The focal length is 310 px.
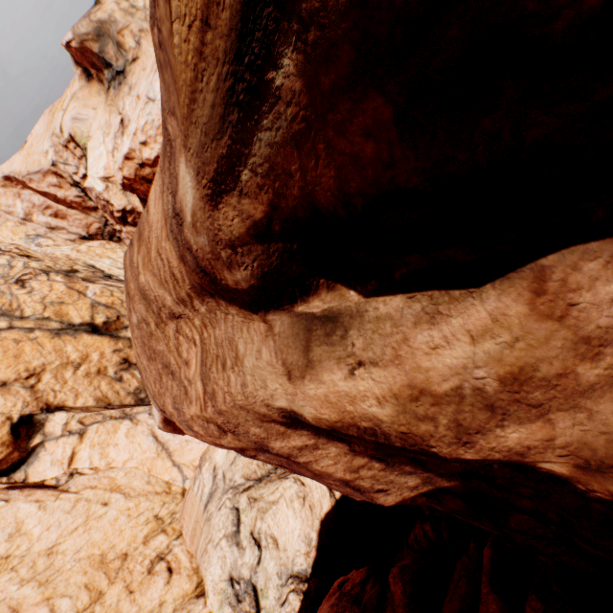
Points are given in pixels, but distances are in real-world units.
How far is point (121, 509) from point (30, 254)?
24.2 meters

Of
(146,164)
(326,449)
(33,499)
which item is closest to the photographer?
(326,449)

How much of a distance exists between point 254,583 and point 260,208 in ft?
51.2

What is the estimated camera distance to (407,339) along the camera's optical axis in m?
2.96

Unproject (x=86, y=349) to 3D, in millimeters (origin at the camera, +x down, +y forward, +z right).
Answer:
(3238, 23281, -16697)

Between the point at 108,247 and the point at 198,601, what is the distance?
36143mm

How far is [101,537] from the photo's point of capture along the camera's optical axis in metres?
15.3

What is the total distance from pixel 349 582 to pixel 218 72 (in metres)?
13.6

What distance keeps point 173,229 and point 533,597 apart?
1076cm

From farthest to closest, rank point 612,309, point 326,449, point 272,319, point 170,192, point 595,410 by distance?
point 326,449
point 170,192
point 272,319
point 595,410
point 612,309

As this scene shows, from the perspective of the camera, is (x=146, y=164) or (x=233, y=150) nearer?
(x=233, y=150)

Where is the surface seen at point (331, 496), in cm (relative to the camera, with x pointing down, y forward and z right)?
(968, 1561, 129)

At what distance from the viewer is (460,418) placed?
277cm

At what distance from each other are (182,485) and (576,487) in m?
20.8

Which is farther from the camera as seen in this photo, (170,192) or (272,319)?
(170,192)

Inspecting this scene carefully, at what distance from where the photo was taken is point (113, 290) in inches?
1070

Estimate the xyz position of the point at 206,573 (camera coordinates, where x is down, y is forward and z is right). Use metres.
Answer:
(10.74, 12.34, -4.03)

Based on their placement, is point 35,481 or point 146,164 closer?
point 35,481

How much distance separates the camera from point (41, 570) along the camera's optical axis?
45.5 feet

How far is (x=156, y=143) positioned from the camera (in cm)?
2206

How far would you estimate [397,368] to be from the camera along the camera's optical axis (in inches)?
120

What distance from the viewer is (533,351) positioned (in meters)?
2.47

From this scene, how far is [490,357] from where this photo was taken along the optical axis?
259 centimetres
